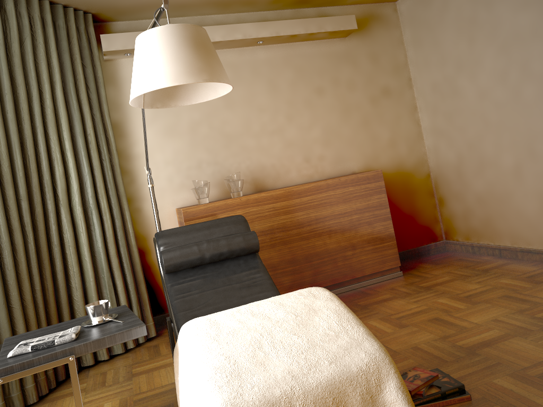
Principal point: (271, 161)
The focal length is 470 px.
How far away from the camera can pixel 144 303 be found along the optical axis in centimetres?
341

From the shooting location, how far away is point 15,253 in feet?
8.82

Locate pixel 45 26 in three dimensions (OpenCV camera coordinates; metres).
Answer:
(-1.53, -0.92, 3.17)

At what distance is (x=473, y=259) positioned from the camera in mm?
3947

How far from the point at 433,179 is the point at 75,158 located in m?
3.20

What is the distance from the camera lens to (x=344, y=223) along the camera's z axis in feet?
12.3

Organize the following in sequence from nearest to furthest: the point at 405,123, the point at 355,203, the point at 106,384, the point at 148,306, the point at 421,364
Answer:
the point at 421,364, the point at 106,384, the point at 148,306, the point at 355,203, the point at 405,123

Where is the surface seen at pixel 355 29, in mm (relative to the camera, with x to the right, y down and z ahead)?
(754, -1185, 4202)

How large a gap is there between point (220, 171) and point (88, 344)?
7.54 ft

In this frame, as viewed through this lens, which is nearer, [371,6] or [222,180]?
[222,180]

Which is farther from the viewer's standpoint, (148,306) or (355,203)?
(355,203)

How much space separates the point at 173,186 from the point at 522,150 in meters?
2.70

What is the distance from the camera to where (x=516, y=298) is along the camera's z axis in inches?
112

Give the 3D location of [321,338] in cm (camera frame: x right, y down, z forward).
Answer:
(17, 59, 157)

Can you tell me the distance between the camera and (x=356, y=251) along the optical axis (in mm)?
3756

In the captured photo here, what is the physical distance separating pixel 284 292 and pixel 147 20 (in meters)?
2.45

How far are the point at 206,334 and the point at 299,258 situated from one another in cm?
202

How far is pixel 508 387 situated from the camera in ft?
6.07

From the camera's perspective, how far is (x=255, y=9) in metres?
4.10

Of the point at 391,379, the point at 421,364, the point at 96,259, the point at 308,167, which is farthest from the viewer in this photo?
the point at 308,167

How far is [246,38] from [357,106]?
124 cm

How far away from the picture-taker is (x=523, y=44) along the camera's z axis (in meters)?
3.33
